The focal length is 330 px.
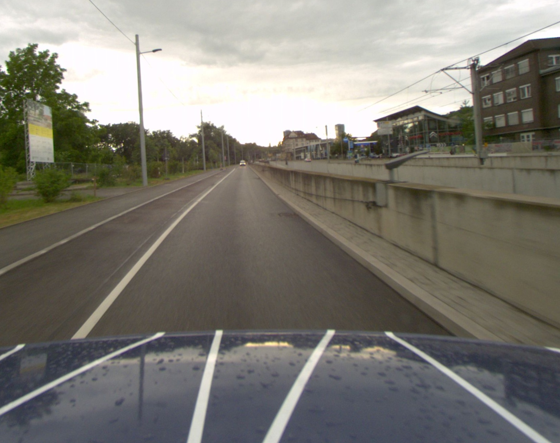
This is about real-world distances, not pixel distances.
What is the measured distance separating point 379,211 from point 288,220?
11.8ft

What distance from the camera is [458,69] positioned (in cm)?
2324

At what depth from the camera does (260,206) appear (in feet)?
39.7

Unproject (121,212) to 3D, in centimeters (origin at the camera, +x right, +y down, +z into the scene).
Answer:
(-538, -25, 1050)

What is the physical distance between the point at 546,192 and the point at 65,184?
63.0ft

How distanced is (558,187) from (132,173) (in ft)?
76.3

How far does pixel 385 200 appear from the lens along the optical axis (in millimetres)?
5679

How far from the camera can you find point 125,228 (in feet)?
27.0

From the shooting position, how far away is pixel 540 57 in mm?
53654

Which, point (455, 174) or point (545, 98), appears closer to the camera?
point (455, 174)

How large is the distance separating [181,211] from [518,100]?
65.2 metres

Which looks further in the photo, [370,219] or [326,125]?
[326,125]

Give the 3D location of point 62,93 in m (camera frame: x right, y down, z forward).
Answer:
(-26.08, -15.00, 33.72)

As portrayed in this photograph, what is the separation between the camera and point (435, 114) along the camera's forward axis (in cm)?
8325

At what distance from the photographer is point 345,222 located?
7938mm

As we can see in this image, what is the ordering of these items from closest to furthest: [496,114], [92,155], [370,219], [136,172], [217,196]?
1. [370,219]
2. [217,196]
3. [136,172]
4. [92,155]
5. [496,114]

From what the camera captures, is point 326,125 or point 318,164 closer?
point 318,164

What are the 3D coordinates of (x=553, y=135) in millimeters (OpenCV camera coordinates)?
(39010, -13159, 55342)

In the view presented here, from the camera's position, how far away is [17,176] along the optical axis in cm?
1045

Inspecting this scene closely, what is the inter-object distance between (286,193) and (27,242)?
10378 mm

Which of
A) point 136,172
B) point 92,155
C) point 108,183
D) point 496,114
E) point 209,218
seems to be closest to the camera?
point 209,218

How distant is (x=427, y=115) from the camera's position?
83115 mm

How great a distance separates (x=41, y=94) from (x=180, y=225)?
3598cm
